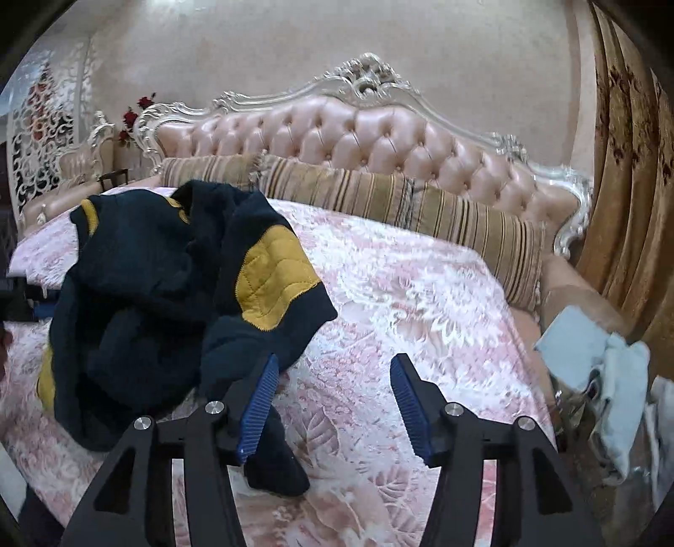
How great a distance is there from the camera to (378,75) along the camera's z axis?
820mm

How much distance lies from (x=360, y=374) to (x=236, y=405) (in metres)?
0.179

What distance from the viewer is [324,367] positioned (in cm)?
24.3

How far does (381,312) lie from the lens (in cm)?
32.4

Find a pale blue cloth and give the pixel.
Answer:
(590, 349)

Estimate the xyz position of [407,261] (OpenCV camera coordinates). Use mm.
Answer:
(130, -52, 442)

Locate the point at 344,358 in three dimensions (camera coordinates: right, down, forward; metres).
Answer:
(0.012, 0.067, 0.255)

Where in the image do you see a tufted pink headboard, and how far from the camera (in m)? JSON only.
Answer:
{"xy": [358, 135], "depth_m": 0.846}

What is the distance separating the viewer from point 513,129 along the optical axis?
0.810 meters

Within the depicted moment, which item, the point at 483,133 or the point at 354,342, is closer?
the point at 354,342

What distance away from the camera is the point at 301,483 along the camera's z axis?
0.456 ft

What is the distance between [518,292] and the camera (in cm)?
72.4

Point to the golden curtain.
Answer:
[624,168]

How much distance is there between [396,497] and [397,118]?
3.596 feet

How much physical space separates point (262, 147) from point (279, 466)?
3.559ft

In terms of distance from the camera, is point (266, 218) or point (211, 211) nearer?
point (266, 218)

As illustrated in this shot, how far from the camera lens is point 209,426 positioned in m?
0.065

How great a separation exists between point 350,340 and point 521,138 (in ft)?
4.195

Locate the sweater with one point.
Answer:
(160, 295)

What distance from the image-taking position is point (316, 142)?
876 mm
